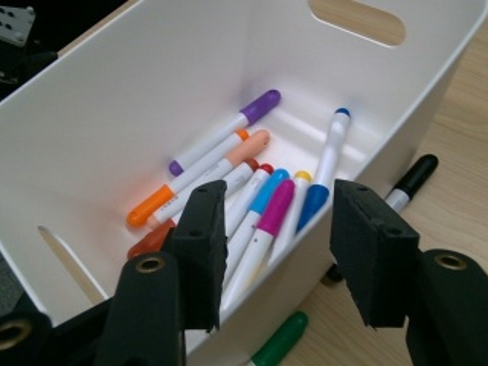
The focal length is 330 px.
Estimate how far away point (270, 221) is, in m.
0.254
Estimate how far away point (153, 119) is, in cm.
26.7
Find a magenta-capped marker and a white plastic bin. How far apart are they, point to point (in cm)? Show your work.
Magenta-capped marker: at (270, 221), depth ≈ 25.4 cm
White plastic bin: at (69, 151), depth ≈ 22.7 cm
Offset across the image ≈ 14.9 cm
Depth offset = 25.4 - 22.7 = 2.7 cm
Total distance = sqrt(offset across the image^2 + depth offset^2) = sqrt(14.9^2 + 2.7^2) = 15.1 cm
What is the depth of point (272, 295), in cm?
14.3
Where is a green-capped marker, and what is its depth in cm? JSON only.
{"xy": [285, 336], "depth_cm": 22.2}
